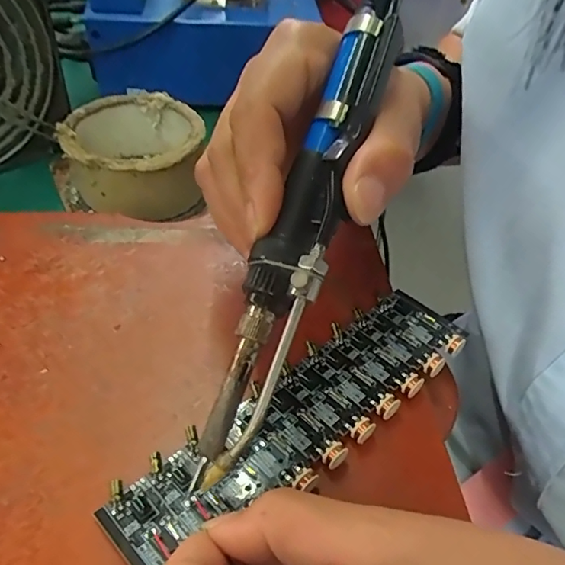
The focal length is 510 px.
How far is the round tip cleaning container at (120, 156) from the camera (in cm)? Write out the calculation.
Opposite edges: (54, 135), (205, 135)
Physical span ≈ 9.8 cm
Span in the image = 205 - 54 = 151 px
Depth = focal length × physical span / span in the image = 510 × 9.8 / 151 = 33.1 cm
